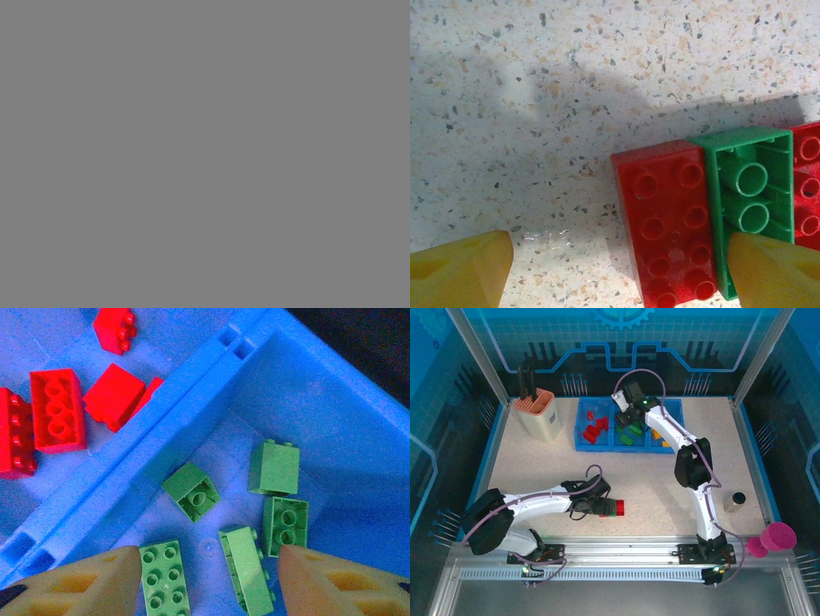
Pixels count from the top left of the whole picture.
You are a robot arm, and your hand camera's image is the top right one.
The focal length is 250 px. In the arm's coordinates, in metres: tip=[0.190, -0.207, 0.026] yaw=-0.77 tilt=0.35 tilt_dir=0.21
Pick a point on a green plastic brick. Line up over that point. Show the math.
Green plastic brick: at (746, 193)
Where the gripper would land: (611, 224)
Gap right in the picture ≈ 0.047 m
Gap up in the picture ≈ 0.019 m
Picture right, in the arm's axes = (cos(yaw), sin(yaw)) = (cos(-0.77), sin(-0.77)) = (0.718, -0.696)
Picture up, in the arm's axes = (-sin(yaw), cos(yaw)) = (0.696, 0.718)
Move = gap right × picture right + gap up × picture up = 0.047 × (0.718, -0.696) + 0.019 × (0.696, 0.718) = (0.047, -0.019) m
Target = tip + move = (0.190, -0.207) + (0.047, -0.019) = (0.237, -0.226) m
Distance to move = √(0.047² + (-0.019)²) = 0.051 m
Lined up to begin with (within 0.02 m)? 0.051 ≥ 0.02, so no
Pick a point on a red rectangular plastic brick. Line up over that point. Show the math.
Red rectangular plastic brick: at (669, 221)
Where the gripper would land: (611, 224)
Gap right in the picture ≈ 0.019 m
Gap up in the picture ≈ 0.010 m
Picture right, in the arm's axes = (cos(yaw), sin(yaw)) = (cos(-0.77), sin(-0.77)) = (0.718, -0.696)
Picture up, in the arm's axes = (-sin(yaw), cos(yaw)) = (0.696, 0.718)
Move = gap right × picture right + gap up × picture up = 0.019 × (0.718, -0.696) + 0.010 × (0.696, 0.718) = (0.021, -0.006) m
Target = tip + move = (0.190, -0.207) + (0.021, -0.006) = (0.211, -0.213) m
Distance to move = √(0.021² + (-0.006)²) = 0.022 m
Lined up to begin with (within 0.02 m)? 0.022 ≥ 0.02, so no
